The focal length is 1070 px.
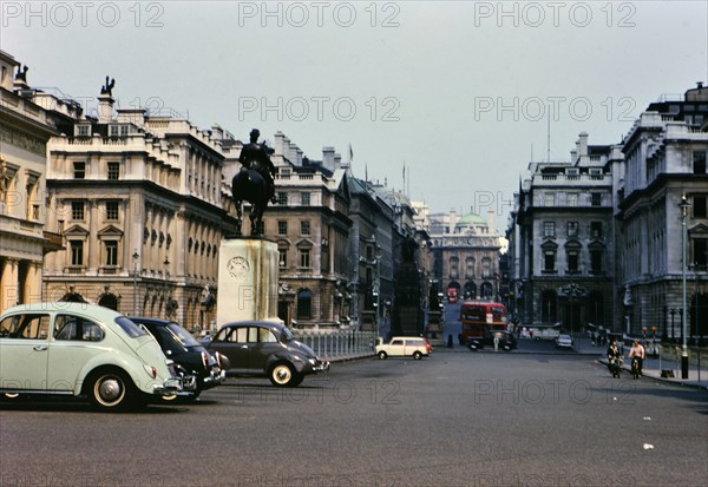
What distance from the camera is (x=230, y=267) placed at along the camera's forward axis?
107ft

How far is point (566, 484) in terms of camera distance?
468 inches

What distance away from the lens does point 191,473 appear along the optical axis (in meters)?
12.0

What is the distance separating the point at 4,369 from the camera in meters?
18.8

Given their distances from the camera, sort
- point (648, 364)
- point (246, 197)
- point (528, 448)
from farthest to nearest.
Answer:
point (648, 364) → point (246, 197) → point (528, 448)

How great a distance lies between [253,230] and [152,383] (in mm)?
14843

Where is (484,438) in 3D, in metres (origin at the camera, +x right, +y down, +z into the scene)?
(1.97, 2.94, 16.23)

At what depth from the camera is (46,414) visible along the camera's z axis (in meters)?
18.4

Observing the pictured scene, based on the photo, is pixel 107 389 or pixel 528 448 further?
pixel 107 389

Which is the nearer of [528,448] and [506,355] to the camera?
[528,448]

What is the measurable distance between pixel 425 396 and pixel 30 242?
117ft

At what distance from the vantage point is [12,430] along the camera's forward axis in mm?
15609

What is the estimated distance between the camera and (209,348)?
29266 mm

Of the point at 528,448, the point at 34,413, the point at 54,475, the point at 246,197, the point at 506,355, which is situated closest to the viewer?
the point at 54,475

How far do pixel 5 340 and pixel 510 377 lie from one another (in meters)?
22.6

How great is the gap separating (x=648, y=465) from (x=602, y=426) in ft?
17.1

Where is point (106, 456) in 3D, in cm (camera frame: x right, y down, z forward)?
(-303, 261, 1315)

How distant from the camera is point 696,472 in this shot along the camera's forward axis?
13102 millimetres

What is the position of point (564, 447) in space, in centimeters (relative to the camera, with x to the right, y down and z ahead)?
(299, 290, 1526)

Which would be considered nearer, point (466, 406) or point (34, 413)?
point (34, 413)

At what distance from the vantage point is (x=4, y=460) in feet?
41.6

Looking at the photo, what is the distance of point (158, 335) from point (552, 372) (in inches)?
1009

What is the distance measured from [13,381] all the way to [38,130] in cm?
4063
